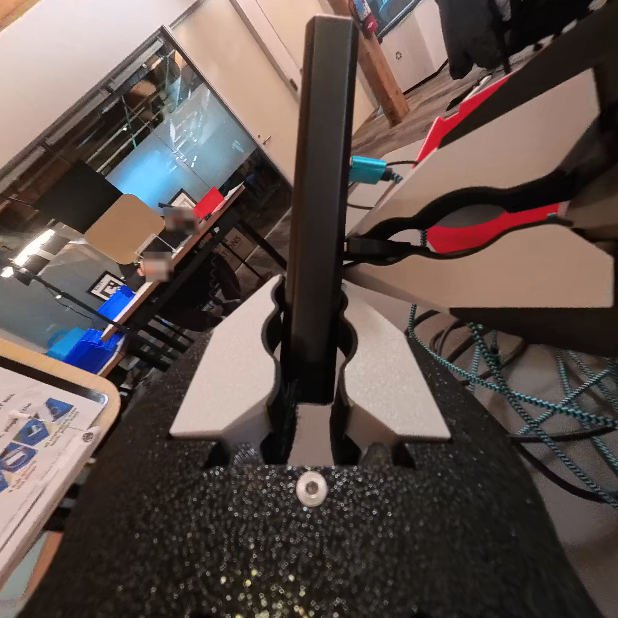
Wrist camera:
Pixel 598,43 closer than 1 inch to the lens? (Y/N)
N
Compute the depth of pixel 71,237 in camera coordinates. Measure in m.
about 1.423 metres
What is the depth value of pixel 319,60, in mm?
about 108 millimetres
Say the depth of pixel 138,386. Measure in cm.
about 350.6 centimetres
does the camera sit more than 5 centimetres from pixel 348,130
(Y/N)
Y
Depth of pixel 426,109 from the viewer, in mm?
about 2855 millimetres
